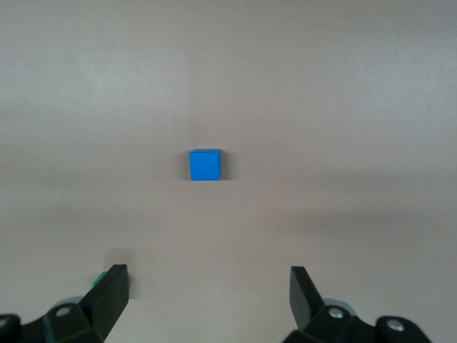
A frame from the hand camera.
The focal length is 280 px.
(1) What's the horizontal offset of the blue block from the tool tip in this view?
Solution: left by 2.9 cm
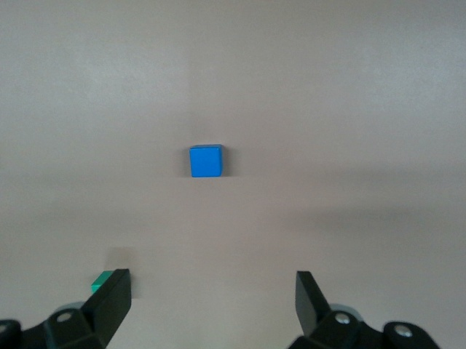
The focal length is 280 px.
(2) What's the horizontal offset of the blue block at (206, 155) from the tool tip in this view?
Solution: left by 3.4 cm
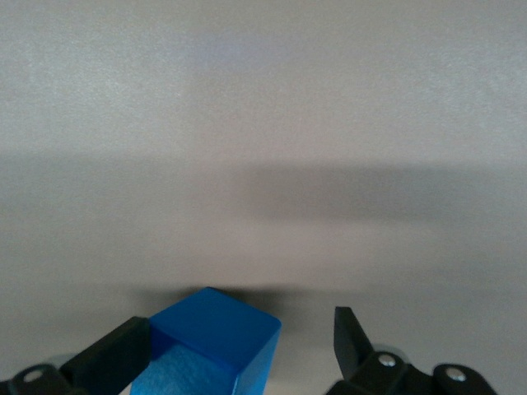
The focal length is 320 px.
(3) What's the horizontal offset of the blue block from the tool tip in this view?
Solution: left by 1.3 cm
